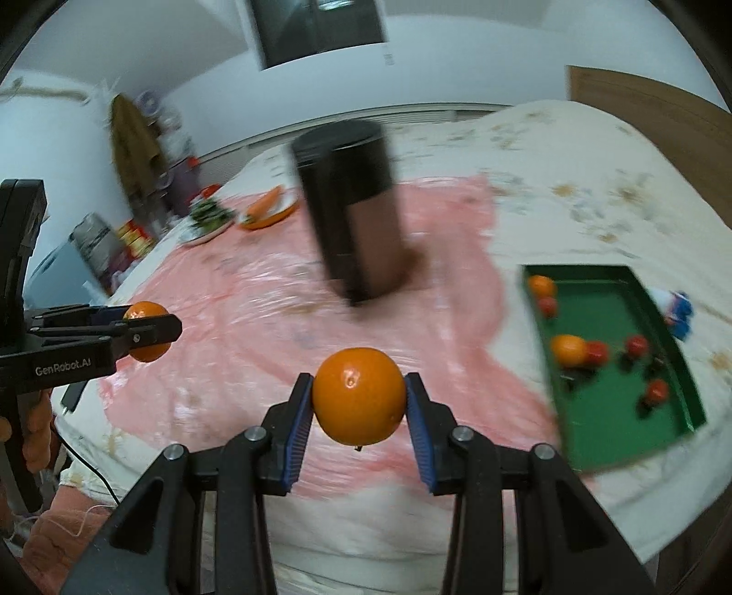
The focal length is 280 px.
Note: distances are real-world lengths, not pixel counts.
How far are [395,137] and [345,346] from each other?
112.7 centimetres

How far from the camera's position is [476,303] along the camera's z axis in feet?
1.094

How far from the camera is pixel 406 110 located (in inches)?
65.30

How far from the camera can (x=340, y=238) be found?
298mm

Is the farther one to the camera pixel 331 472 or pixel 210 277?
pixel 210 277

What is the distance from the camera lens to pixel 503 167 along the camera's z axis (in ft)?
2.239

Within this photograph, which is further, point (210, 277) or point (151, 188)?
point (151, 188)

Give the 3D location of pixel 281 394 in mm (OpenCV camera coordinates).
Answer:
(-84, 95, 286)

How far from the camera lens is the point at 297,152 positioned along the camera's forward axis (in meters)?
0.281

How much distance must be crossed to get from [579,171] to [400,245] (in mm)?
610

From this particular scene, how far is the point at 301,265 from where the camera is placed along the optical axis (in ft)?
1.602

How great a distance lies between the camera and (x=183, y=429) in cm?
26.6

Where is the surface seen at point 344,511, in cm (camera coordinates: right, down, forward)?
(-1.2, 17.8, 19.8)

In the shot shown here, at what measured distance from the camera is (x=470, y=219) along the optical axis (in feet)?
1.572

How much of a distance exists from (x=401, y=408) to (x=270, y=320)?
1.046ft

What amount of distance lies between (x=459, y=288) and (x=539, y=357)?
0.455 feet

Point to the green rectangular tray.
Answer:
(682,362)

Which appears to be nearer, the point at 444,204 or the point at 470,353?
the point at 470,353
